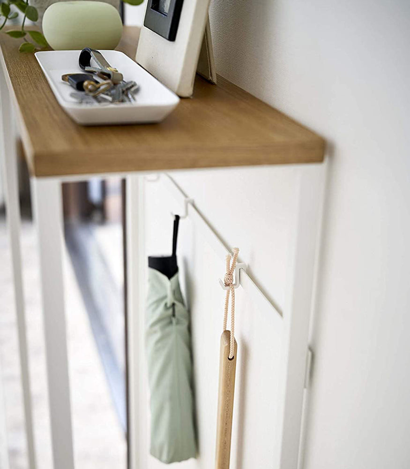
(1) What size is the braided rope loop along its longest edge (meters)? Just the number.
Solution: 0.134
